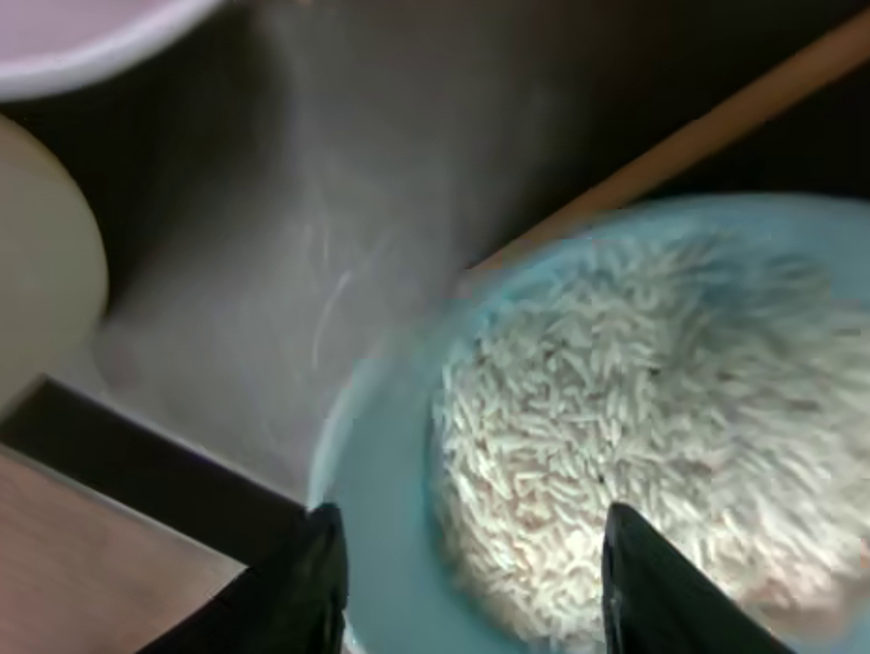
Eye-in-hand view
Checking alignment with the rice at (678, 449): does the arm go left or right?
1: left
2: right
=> 2
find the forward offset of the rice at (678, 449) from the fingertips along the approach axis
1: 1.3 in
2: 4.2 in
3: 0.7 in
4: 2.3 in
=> 1
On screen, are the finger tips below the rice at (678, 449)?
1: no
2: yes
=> 2
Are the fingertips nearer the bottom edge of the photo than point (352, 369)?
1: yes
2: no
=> 1
